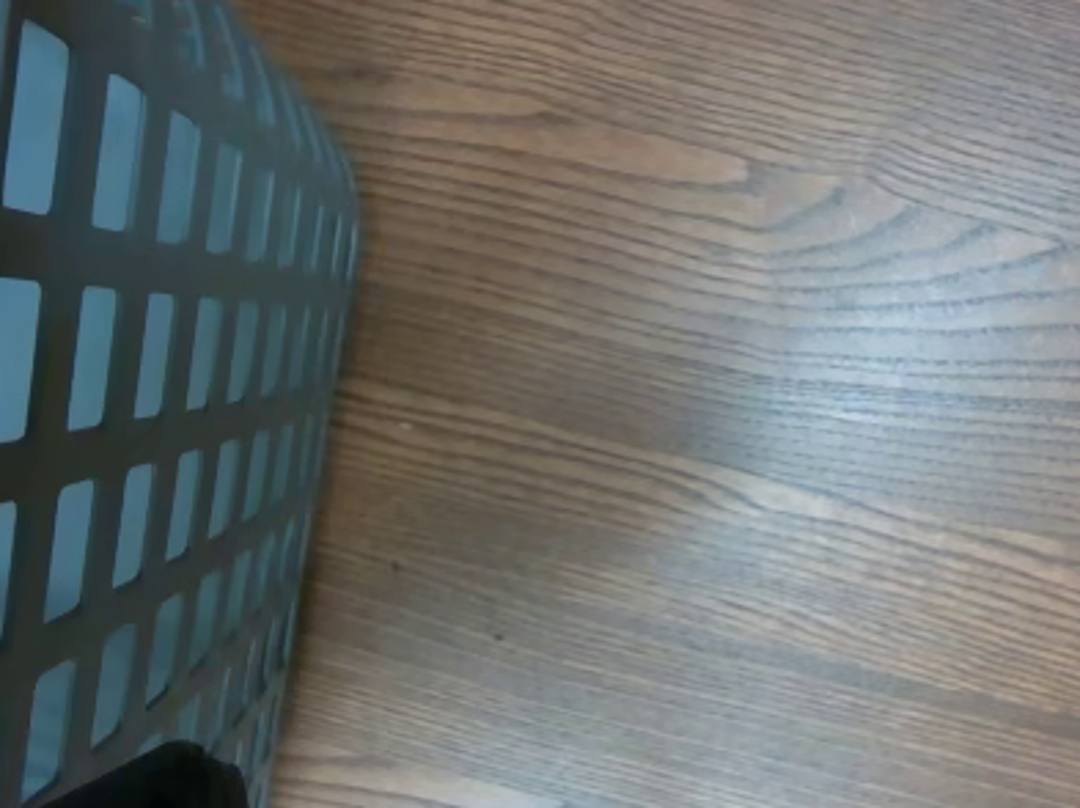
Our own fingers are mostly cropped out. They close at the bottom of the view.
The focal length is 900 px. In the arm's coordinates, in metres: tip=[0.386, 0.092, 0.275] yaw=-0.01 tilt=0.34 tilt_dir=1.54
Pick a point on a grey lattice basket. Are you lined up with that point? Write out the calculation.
Grey lattice basket: pixel (147, 273)
Spot straight below the gripper: (650, 485)
Offset right in the picture ≈ -0.098 m
Offset up in the picture ≈ 0.064 m
Picture right, in the arm's axes = (cos(yaw), sin(yaw)) = (cos(-0.01), sin(-0.01)) = (1.000, -0.010)
Picture up, in the arm's axes = (-sin(yaw), cos(yaw)) = (0.010, 1.000)
Move = offset right · picture right + offset up · picture up = -0.098 · (1.000, -0.010) + 0.064 · (0.010, 1.000) = (-0.097, 0.065) m
New position = tip + move = (0.386, 0.092) + (-0.097, 0.065) = (0.289, 0.157) m
Distance to move = √((-0.097)² + 0.065²) = 0.117 m
Lined up (within 0.02 m)? 0.117 ≥ 0.02, so no
